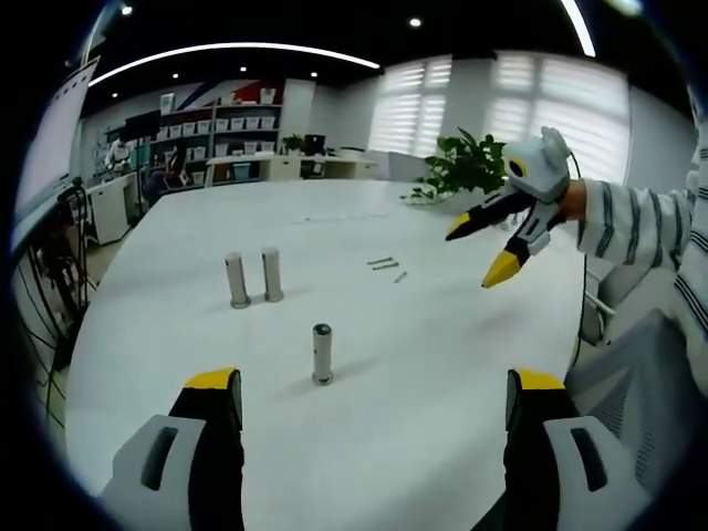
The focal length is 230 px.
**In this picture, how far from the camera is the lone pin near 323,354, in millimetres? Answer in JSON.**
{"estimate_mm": 167}

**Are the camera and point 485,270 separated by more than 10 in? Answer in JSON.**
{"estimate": true}

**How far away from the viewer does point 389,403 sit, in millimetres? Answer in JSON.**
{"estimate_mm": 179}

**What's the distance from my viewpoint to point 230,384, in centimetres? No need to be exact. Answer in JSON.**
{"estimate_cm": 7}

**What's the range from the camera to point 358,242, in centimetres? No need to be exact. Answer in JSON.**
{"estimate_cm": 47}

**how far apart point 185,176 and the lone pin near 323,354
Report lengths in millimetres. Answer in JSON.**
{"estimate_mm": 4236}

